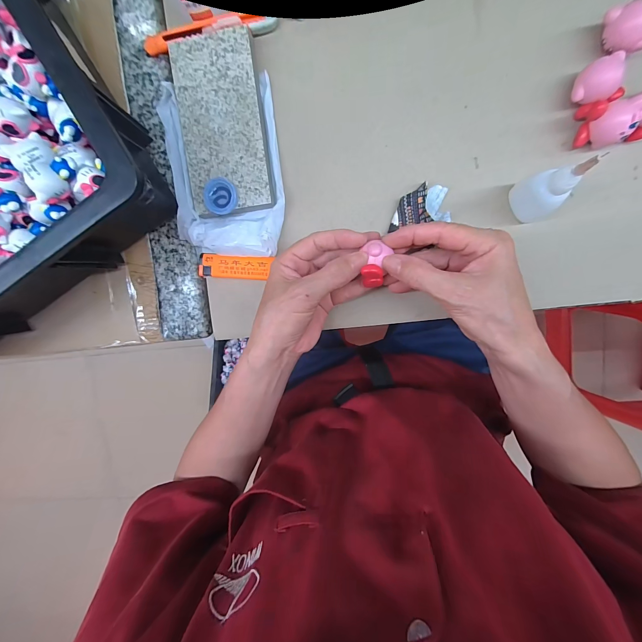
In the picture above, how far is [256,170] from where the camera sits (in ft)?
0.881

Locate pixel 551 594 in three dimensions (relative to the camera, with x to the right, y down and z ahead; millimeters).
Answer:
(113, 134, 145)

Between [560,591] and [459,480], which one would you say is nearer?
[560,591]

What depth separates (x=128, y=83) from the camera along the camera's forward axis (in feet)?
0.917

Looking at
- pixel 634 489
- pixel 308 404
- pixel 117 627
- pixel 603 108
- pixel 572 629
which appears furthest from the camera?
pixel 308 404

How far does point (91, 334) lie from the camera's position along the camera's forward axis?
1.035 feet

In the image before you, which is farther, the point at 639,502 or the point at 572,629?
the point at 639,502

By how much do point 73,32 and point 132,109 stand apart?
76 mm

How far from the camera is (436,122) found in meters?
0.262

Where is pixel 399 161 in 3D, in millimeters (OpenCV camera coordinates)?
(72, -146, 271)

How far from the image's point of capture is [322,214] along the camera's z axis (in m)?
0.284

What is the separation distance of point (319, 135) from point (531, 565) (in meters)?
0.345

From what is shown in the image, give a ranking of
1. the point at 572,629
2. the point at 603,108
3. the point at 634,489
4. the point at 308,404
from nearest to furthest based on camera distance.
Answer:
the point at 572,629, the point at 603,108, the point at 634,489, the point at 308,404

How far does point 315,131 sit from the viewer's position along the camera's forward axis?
0.901ft

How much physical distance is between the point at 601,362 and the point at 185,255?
120.3 centimetres

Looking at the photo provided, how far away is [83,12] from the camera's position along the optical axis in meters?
0.269

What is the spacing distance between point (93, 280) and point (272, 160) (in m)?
0.217

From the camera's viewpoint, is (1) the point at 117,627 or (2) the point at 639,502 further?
(2) the point at 639,502

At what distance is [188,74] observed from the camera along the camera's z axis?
10.38 inches

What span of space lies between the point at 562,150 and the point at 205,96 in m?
0.314

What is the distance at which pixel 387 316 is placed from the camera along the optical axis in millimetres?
290

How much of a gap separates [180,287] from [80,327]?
119 mm

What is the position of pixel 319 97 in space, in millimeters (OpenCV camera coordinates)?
(-1, -205, 271)
